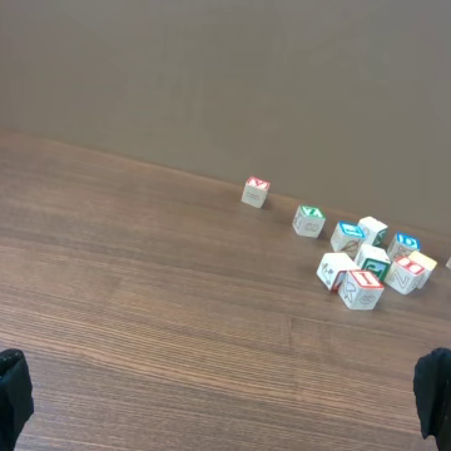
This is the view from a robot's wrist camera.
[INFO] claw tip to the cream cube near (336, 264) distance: 14.3 inches
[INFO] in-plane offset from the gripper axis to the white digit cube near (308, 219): 4.0 inches right, then 6.0 inches down
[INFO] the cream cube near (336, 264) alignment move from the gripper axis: 4.5 inches right, then 6.2 inches down
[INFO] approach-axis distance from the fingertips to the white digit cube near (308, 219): 16.1 inches
